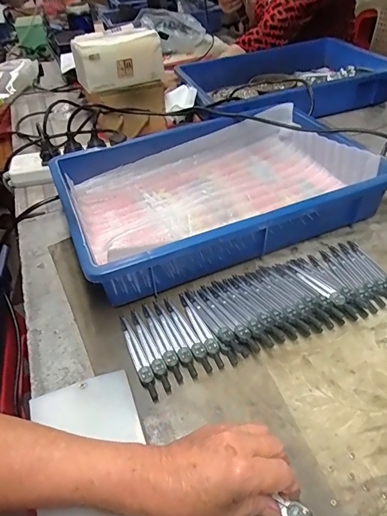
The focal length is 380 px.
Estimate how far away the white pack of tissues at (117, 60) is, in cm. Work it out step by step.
Edges: (75, 67), (161, 50)
True span ≈ 16.8 cm
Span in pixels = √((161 − 75)² + (67 − 50)²) = 88 px
Distance = focal length × true span ÷ span in pixels = 380 × 16.8 ÷ 88 = 72.5 cm
